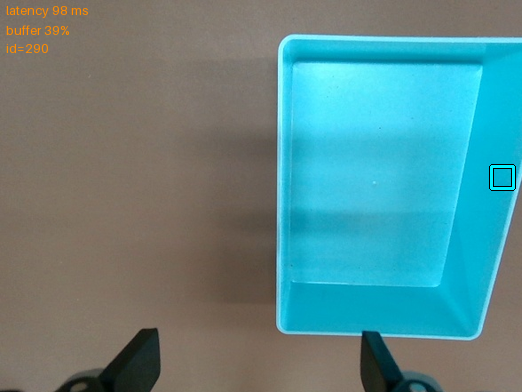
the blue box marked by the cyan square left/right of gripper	right
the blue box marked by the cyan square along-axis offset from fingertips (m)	0.202
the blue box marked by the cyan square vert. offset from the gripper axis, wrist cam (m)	up: 0.075
